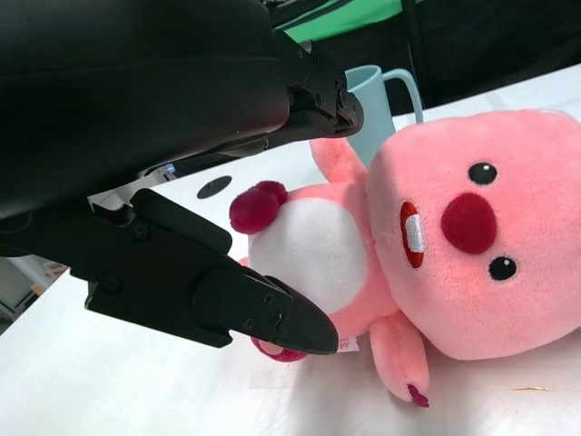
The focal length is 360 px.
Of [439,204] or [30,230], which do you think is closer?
[30,230]

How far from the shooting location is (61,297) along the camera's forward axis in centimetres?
43.0

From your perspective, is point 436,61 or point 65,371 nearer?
point 65,371

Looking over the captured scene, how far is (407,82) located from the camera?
0.310 metres

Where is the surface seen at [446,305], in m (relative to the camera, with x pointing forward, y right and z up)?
(0.140, 0.059, -0.034)

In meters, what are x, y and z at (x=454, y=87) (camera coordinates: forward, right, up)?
(0.735, 0.326, 0.268)

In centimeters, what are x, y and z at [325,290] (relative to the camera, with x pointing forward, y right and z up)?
(16.0, 1.3, -3.2)

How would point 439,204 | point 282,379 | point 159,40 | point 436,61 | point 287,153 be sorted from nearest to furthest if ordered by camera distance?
1. point 159,40
2. point 439,204
3. point 282,379
4. point 287,153
5. point 436,61

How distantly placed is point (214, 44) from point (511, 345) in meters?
0.150

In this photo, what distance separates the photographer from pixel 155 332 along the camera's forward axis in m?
0.303

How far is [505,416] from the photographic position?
0.158 metres

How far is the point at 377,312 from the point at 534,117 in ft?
0.355

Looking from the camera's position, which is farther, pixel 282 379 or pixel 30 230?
pixel 282 379

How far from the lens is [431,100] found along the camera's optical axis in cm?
76.1

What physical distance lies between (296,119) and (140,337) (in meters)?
0.267

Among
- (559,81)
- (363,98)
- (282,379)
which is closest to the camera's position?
(282,379)

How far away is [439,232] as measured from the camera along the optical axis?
13.9 cm

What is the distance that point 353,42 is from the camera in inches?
29.49

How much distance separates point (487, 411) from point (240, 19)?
185 mm

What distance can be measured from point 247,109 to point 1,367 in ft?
1.428

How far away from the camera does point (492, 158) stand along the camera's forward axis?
0.464ft

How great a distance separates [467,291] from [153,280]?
0.368ft

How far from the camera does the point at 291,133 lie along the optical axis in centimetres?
12.3
